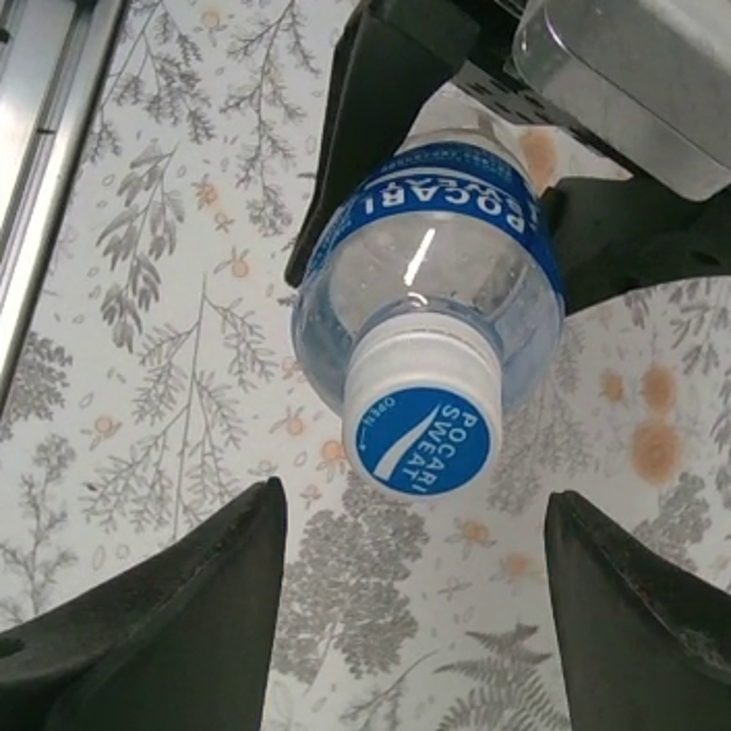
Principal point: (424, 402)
Input: Vector, fingertips to the white-capped bottle, camera axes x right, y down, z forward, cm.
Output: [0.2, -3.4, 0.5]
